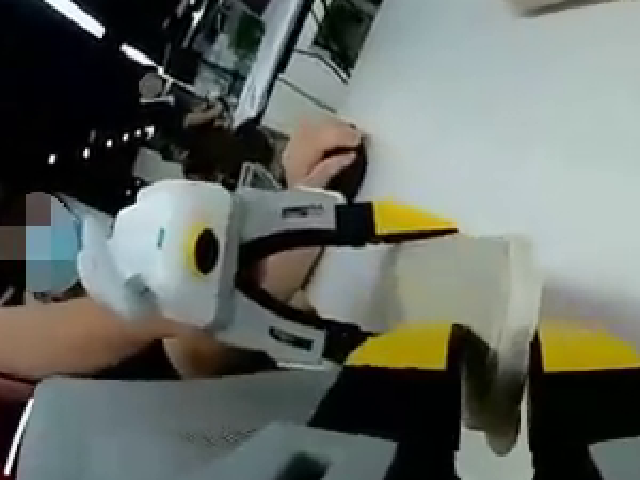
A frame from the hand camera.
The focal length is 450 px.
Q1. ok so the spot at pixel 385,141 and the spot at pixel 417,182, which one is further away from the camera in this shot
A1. spot at pixel 385,141

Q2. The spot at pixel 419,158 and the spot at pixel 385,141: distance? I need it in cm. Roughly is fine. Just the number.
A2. 8

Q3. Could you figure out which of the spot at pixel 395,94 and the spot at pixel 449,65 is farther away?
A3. spot at pixel 395,94

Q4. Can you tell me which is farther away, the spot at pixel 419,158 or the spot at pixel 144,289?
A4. spot at pixel 419,158

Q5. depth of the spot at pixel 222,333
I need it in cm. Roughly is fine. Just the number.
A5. 26

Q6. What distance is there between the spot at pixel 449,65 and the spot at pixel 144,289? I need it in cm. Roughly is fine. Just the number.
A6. 28

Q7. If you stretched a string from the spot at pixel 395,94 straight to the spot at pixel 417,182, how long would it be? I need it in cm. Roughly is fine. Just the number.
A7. 14

